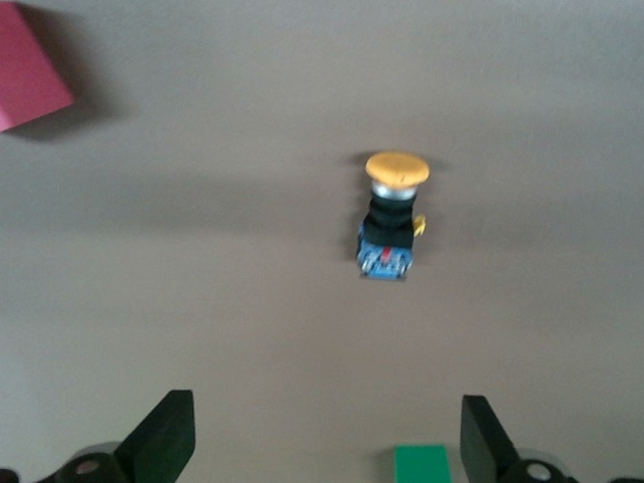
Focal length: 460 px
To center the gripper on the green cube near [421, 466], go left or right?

That's right.

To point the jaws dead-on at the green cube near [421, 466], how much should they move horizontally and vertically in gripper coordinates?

It's 0.070 m right and 0.163 m down in the gripper's frame.

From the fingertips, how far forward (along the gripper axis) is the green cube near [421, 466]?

Looks like 0.243 m.

